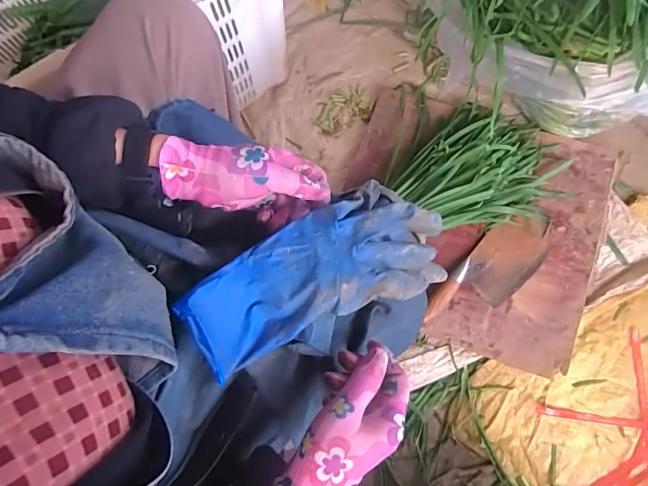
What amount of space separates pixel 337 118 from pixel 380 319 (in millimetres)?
570

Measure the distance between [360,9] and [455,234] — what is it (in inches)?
22.30

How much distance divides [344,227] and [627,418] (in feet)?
2.265

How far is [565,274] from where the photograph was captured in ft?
2.361

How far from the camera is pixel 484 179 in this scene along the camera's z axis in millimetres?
712

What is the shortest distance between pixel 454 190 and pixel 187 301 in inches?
21.01

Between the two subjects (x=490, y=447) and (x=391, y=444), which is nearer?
(x=391, y=444)

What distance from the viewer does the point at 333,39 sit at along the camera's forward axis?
35.53 inches

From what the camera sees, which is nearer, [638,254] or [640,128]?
[638,254]

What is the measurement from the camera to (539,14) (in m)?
0.563

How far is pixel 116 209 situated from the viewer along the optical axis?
1.205 ft

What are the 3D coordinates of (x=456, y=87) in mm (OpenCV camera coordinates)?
(275, -324, 836)

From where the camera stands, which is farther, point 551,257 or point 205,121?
point 551,257

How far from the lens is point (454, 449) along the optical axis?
2.286ft

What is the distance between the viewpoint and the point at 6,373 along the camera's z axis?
0.704ft

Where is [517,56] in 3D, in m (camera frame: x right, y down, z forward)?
(0.291, -0.280, 0.601)

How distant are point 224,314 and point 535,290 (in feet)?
1.978

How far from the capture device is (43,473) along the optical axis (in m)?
0.194

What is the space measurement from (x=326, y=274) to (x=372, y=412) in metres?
0.115

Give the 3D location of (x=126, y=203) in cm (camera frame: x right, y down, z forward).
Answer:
(-17.2, -3.4, 36.2)

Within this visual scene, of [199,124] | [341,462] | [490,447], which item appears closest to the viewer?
[341,462]

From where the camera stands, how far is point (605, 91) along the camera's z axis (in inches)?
22.74

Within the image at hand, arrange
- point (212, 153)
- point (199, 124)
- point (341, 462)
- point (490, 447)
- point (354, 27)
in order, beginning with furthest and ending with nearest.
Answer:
point (354, 27) > point (490, 447) > point (199, 124) > point (212, 153) > point (341, 462)
